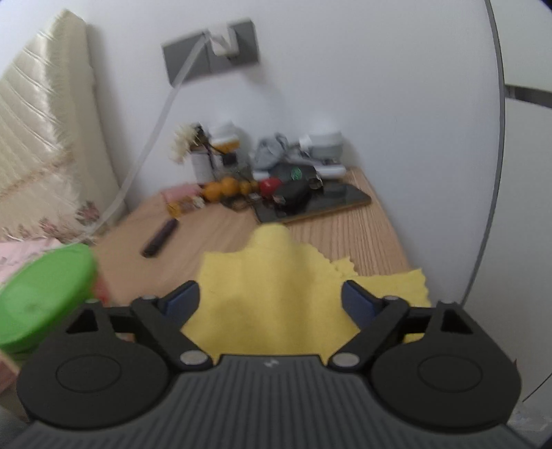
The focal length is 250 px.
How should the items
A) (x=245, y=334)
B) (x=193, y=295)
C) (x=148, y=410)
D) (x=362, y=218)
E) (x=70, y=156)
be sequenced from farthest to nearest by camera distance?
(x=70, y=156), (x=362, y=218), (x=245, y=334), (x=193, y=295), (x=148, y=410)

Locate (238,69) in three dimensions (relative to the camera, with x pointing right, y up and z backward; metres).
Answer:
(-0.051, 0.262, -0.389)

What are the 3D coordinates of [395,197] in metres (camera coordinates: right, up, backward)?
(0.243, 0.046, -0.450)

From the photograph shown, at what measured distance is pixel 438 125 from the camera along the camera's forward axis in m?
0.368

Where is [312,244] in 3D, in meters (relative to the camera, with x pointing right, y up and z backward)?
(0.042, -0.021, -0.247)

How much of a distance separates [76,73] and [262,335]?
1.897ft

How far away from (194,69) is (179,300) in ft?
1.413

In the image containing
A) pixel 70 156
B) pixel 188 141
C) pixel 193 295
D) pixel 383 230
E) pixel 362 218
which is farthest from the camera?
pixel 70 156

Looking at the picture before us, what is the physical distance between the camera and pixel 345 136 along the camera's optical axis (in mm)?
416

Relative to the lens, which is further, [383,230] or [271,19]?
[271,19]

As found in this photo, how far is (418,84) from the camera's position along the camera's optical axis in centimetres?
34.3

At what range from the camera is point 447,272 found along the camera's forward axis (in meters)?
0.504

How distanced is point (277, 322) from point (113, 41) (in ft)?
1.952

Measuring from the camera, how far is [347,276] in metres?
0.183

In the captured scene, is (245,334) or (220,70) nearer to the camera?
(245,334)

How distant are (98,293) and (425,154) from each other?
504 mm

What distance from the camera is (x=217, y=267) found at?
0.204 metres

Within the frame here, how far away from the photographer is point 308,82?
383mm

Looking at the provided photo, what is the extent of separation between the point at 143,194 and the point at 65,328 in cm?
53.4

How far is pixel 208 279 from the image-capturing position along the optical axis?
19.4cm

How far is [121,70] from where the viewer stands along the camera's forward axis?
15.89 inches

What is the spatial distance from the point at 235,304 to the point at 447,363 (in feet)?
0.437

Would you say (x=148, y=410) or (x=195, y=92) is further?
(x=195, y=92)
